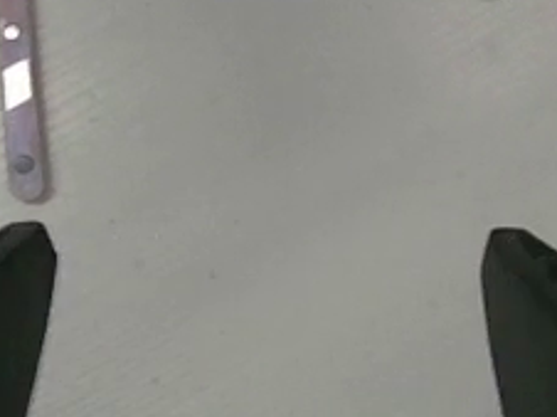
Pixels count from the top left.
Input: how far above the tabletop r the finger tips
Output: around 18.3 centimeters
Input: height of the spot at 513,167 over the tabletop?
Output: around 0.0 centimeters
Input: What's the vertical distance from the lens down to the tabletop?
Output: around 33.3 centimeters
